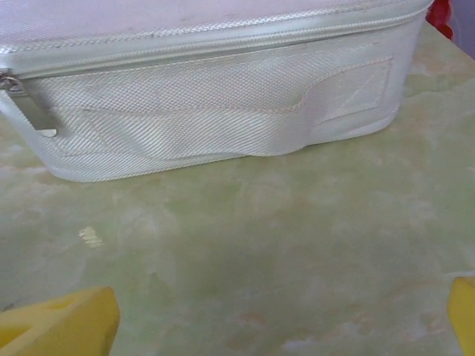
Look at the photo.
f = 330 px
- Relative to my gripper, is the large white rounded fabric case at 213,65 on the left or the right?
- It's left for the large white rounded fabric case at 213,65.
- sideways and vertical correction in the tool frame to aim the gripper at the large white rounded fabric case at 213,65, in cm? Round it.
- Aligning the claw with the large white rounded fabric case at 213,65 in the gripper's own frame takes 3 cm to the left and 5 cm up.
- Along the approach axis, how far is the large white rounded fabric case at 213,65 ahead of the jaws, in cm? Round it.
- Roughly 10 cm.
